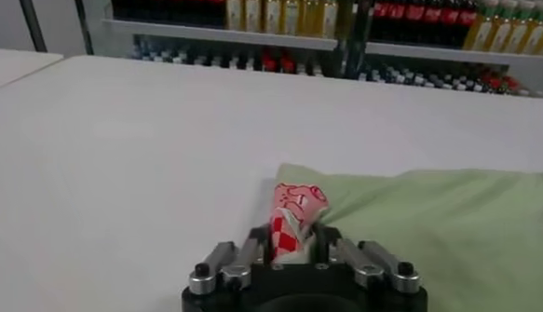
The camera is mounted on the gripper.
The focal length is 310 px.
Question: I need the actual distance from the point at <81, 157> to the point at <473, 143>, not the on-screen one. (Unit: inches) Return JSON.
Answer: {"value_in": 18.4}

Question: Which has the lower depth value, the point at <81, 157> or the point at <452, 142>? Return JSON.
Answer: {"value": "point at <81, 157>"}

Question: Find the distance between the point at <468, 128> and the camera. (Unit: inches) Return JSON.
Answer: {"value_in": 17.4}

